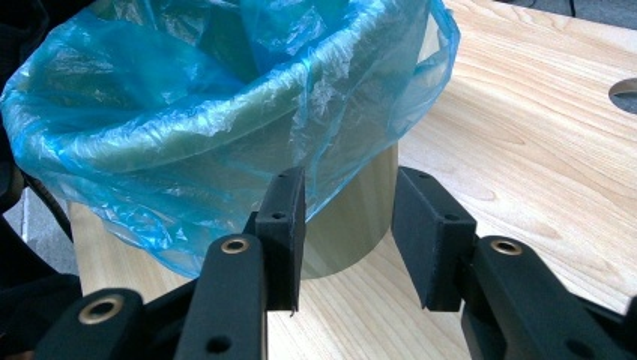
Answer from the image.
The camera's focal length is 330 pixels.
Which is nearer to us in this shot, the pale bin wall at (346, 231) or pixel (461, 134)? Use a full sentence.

Of pixel (461, 134) and the pale bin wall at (346, 231), the one nearer the lens is the pale bin wall at (346, 231).

